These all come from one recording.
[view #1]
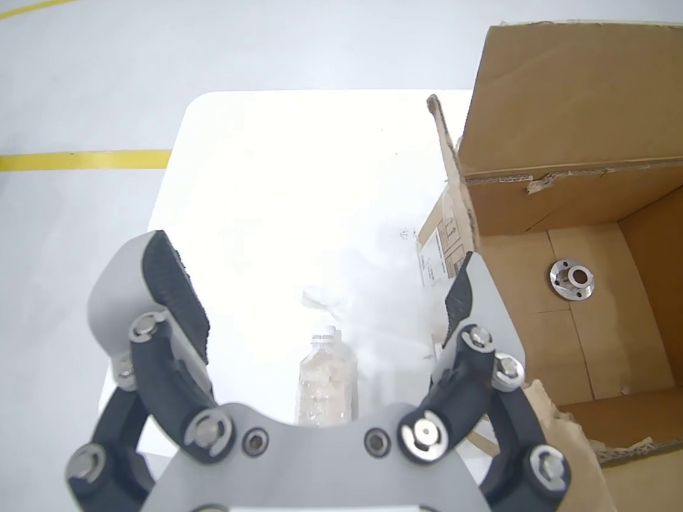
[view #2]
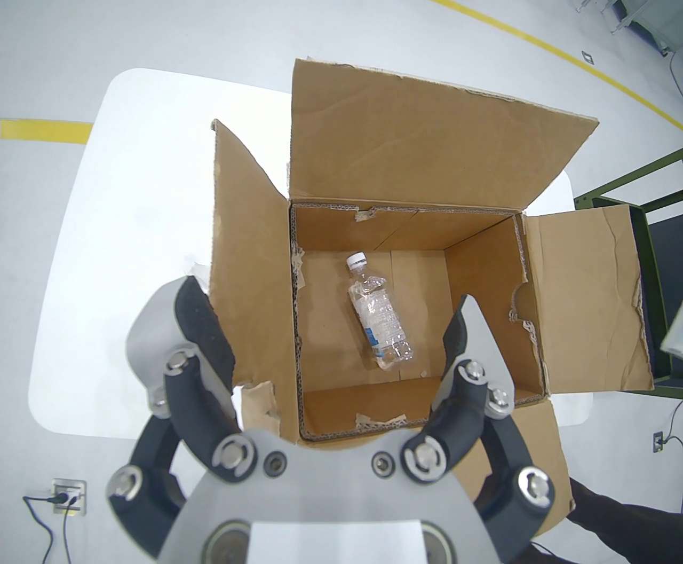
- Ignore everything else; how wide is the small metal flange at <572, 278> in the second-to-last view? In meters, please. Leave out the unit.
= 0.059
